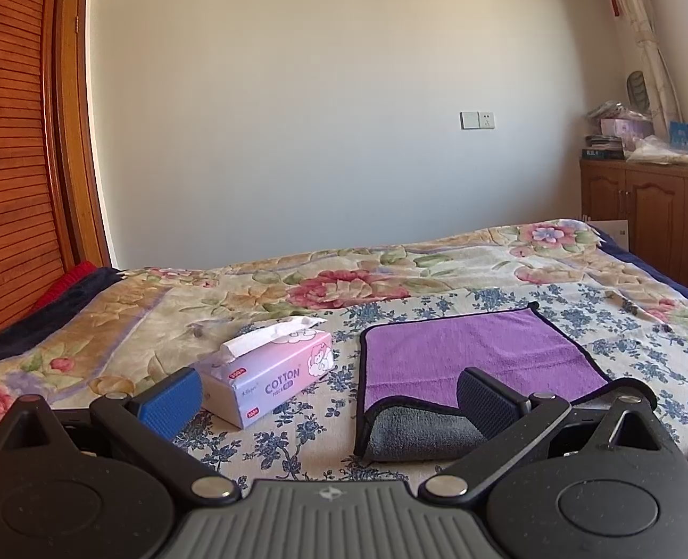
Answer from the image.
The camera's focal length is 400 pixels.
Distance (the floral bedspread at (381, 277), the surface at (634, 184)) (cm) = 126.6
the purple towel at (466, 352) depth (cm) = 48.2
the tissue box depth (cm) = 39.7
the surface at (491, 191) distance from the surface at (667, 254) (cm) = 88.6
